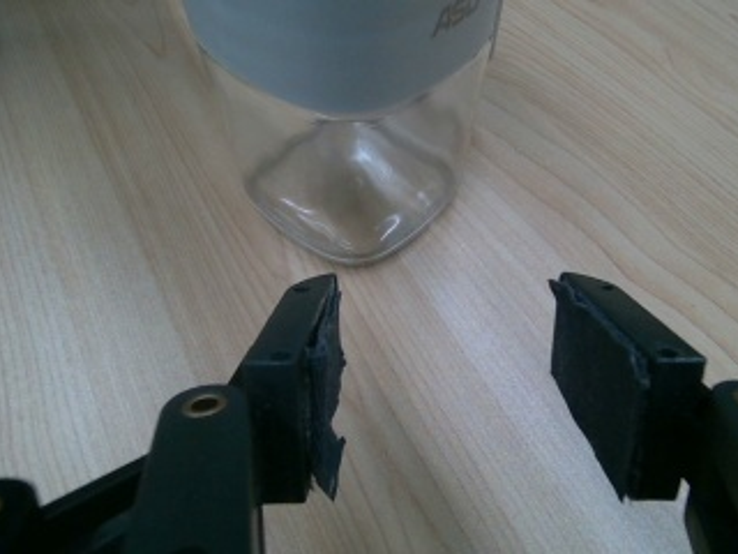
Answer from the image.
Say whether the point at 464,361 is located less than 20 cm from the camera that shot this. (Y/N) Y
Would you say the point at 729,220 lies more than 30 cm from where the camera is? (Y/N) N
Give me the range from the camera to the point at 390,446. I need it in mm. Approximately 146 mm
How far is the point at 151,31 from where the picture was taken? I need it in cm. Approximately 25.5 cm
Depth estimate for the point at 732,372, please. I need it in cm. Approximately 15.7 cm
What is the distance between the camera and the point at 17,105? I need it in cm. Approximately 22.4 cm
